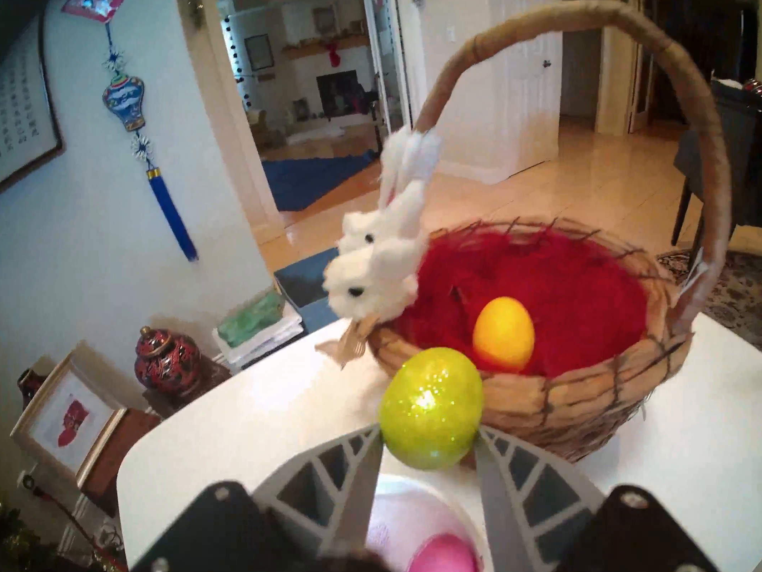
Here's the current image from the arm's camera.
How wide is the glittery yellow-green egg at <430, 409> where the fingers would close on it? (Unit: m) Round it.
0.04 meters.
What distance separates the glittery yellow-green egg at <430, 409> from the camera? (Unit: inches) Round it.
5 inches.
